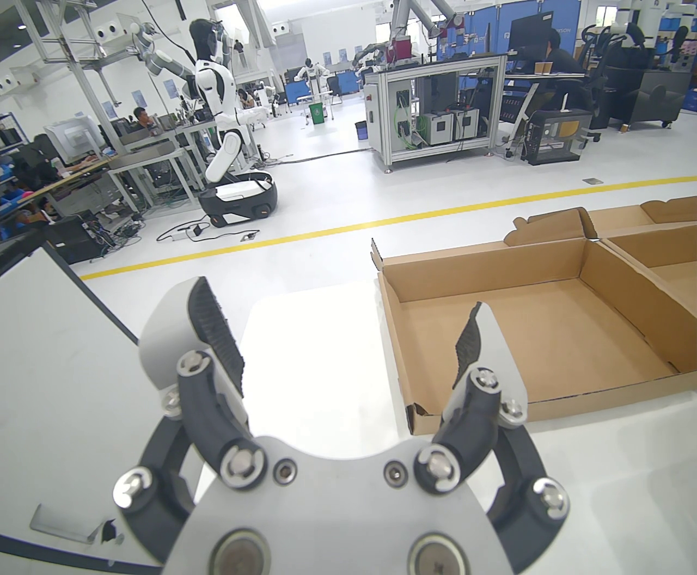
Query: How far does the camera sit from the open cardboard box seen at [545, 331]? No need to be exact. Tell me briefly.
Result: The range from the camera to the open cardboard box seen at [545, 331] is 0.3 meters.
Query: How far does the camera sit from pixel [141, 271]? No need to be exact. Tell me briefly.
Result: The range from the camera to pixel [141, 271] is 2.2 meters.
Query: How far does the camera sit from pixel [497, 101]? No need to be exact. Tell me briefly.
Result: The range from the camera to pixel [497, 101] is 2.5 meters.
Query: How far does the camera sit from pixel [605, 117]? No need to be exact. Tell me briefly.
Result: The range from the camera to pixel [605, 117] is 2.8 meters.
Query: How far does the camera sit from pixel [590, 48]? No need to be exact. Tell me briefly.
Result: The range from the camera to pixel [590, 48] is 2.5 meters.
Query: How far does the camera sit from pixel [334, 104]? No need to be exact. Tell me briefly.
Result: The range from the camera to pixel [334, 104] is 6.0 meters.
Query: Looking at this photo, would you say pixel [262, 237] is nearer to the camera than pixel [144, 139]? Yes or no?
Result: Yes.
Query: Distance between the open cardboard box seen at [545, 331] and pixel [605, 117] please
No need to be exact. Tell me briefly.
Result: As the crow flies, the open cardboard box seen at [545, 331] to pixel [605, 117] is 4.3 meters.
